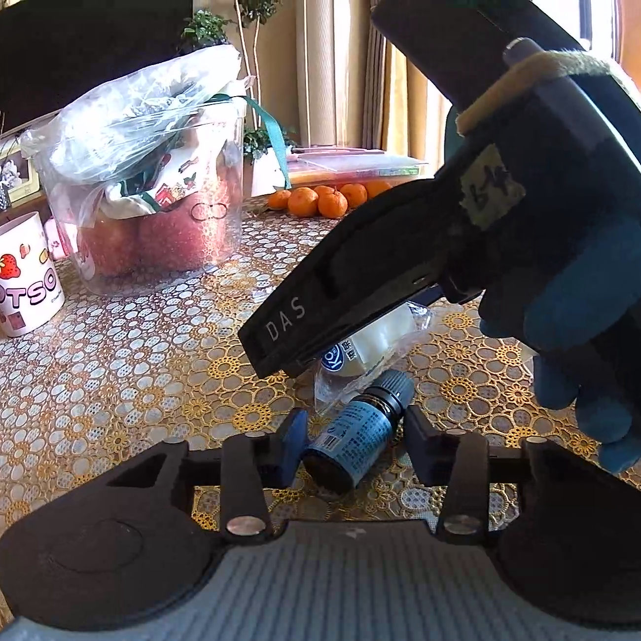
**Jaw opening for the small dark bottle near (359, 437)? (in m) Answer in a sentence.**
The breadth of the small dark bottle near (359, 437) is about 0.022m.

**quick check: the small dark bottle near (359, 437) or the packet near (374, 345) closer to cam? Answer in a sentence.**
Between the small dark bottle near (359, 437) and the packet near (374, 345), the one that comes first in depth is the small dark bottle.

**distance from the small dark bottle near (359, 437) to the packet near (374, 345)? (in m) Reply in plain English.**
Straight-line distance, the small dark bottle near (359, 437) to the packet near (374, 345): 0.053m.

